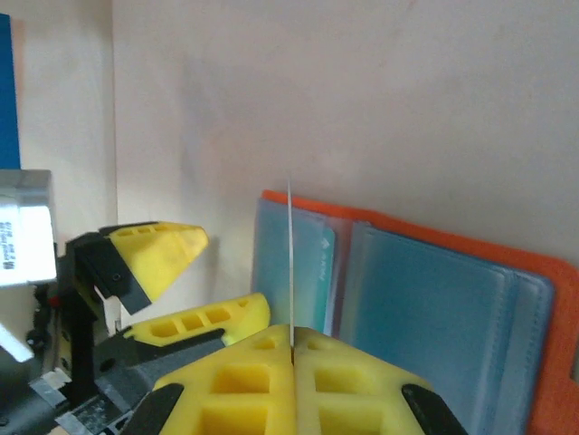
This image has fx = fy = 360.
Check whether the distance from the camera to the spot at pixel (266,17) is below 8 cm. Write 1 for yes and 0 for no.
0
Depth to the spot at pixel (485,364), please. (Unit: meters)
0.102
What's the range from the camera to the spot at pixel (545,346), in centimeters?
9.2
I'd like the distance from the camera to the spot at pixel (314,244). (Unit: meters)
0.155
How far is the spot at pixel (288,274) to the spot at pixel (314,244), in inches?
1.0
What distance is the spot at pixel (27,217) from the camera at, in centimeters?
13.7
